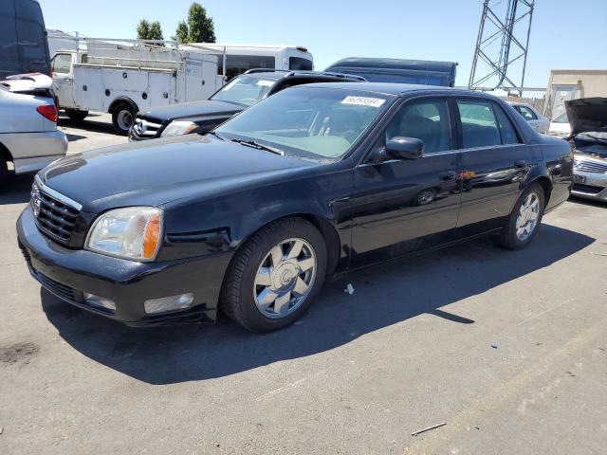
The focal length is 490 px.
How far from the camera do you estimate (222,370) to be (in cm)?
273

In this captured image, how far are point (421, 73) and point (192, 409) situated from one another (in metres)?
13.4

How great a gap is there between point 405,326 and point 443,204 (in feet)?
3.78

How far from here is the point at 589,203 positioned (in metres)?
8.37

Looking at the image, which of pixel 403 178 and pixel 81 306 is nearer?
pixel 81 306

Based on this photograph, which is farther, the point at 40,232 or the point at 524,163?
the point at 524,163

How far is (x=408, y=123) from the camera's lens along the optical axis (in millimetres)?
3801

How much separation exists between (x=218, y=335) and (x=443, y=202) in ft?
6.94

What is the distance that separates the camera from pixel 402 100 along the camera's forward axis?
3768 mm

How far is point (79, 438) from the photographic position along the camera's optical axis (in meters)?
2.15

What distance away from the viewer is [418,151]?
3.43m

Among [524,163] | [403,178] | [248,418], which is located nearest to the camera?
[248,418]

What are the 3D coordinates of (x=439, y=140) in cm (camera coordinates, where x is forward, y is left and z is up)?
(405, -114, 72)

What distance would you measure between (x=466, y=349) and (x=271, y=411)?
1427 mm

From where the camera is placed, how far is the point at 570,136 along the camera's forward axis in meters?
8.74

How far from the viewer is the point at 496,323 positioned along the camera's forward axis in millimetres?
3547

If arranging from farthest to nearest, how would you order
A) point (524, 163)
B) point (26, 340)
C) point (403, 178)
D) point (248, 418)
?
point (524, 163)
point (403, 178)
point (26, 340)
point (248, 418)

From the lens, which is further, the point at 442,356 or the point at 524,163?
the point at 524,163

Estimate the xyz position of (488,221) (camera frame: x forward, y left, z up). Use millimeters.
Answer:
(4664, -1781, 59)

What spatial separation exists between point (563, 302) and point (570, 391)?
142 centimetres

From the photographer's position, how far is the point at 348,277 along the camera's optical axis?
13.8 ft

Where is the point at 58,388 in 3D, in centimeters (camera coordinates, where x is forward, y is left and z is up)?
(247, 125, -82)

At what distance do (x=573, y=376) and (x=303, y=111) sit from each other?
106 inches
